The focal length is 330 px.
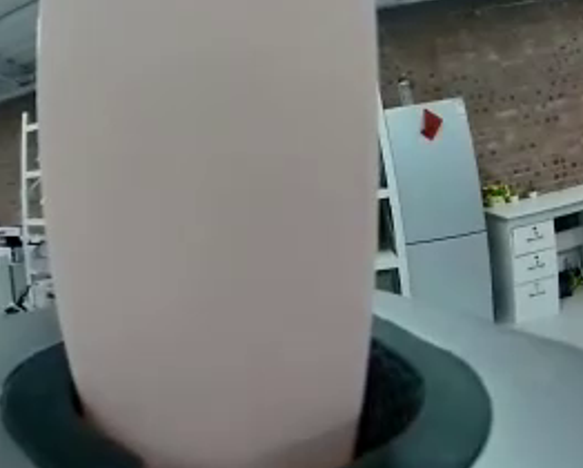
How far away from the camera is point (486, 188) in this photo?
2576 mm

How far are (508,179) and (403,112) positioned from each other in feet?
4.065

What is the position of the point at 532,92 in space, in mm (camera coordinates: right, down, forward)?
(2094, -1030, 2404)

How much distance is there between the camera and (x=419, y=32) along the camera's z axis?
245.8cm

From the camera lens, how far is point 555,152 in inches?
96.98

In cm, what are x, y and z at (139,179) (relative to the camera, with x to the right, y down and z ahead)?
(-2.1, -0.7, 4.3)

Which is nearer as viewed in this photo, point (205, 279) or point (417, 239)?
point (205, 279)

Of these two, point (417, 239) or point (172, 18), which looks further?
point (417, 239)

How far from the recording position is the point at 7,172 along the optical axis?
11.084 ft

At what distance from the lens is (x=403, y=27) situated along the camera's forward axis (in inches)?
97.20

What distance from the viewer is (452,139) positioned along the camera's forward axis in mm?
1994

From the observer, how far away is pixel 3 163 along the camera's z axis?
3.376 metres

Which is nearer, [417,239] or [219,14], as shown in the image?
[219,14]

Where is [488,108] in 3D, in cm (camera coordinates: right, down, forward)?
(166.2, -92.7, 248.4)

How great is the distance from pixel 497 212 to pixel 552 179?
78.0 centimetres

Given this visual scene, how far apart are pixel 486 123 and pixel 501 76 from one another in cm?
44.1

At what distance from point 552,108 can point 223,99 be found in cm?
339.3

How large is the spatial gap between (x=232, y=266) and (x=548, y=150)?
330.2 centimetres

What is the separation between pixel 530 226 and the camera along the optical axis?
2.067 meters

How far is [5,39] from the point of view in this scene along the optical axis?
7.877ft

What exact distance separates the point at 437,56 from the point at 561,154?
1.363 m
